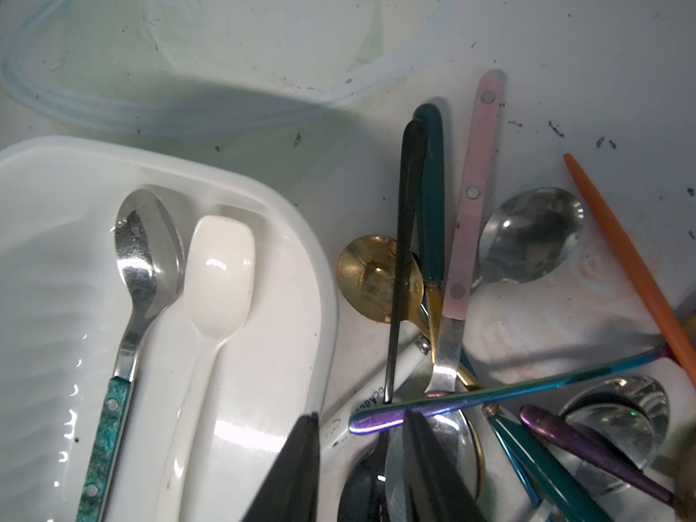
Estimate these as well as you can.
* **the teal-handled silver spoon at (144, 250) side relative to gripper (left/right):** left
* **the white spoon at (219, 267) camera range:** 17.1 cm
* **the storage box at (31, 154) sideways correction:** left by 13.2 cm
* **gripper advance needed to reach the storage box at (31, 154):** 7.1 cm
* **the white spoon at (219, 267) lateral side vs the fingertips:** left
